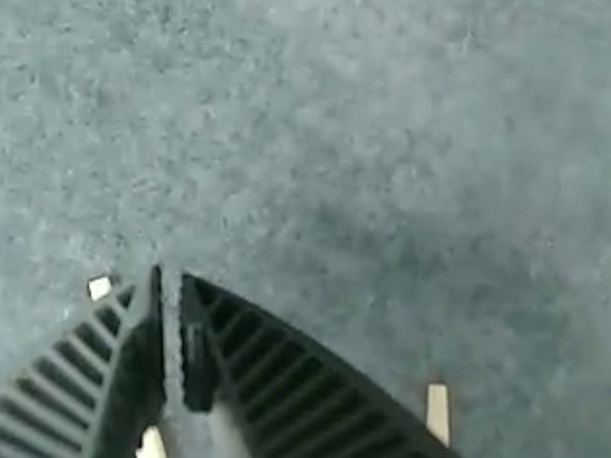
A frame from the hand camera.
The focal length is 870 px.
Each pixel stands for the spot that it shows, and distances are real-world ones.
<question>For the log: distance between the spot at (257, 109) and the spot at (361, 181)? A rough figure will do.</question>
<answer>3 centimeters</answer>
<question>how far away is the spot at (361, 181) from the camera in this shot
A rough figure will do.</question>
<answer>19 centimeters</answer>
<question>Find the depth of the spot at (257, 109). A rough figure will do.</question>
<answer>19 centimeters</answer>
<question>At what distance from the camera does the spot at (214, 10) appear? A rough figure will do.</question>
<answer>19 centimeters</answer>
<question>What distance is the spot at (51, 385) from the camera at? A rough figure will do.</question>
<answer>10 centimeters</answer>
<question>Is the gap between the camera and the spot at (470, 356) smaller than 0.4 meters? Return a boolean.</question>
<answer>True</answer>
